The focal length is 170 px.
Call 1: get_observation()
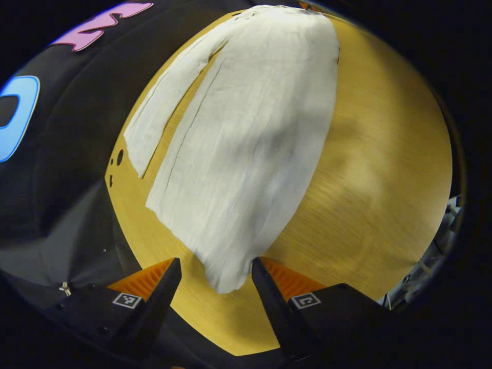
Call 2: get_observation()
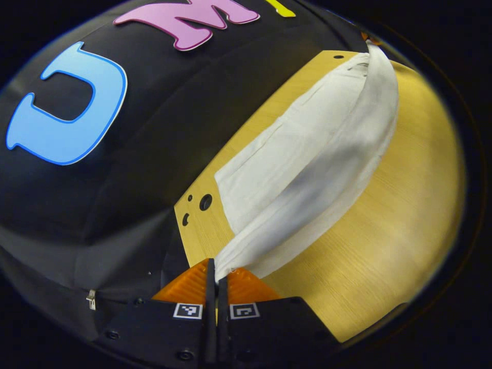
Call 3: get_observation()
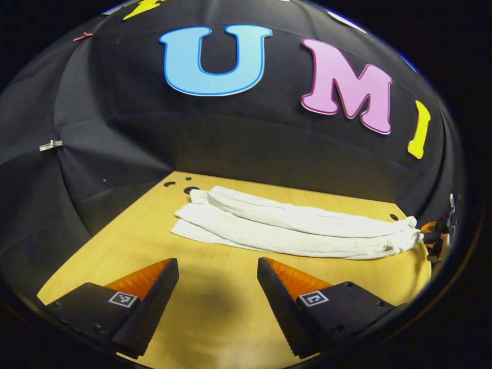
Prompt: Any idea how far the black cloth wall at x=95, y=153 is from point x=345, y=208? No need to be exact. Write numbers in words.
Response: one hundred two centimetres

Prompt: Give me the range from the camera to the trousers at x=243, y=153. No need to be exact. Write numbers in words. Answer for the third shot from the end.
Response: sixteen centimetres

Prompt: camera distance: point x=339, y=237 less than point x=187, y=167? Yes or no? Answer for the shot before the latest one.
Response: yes

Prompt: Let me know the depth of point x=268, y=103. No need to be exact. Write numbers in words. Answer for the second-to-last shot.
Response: fifty centimetres

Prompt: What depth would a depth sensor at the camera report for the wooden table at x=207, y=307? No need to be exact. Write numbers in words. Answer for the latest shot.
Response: eighteen centimetres

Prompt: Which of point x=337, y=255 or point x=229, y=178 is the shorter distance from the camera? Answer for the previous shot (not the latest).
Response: point x=337, y=255

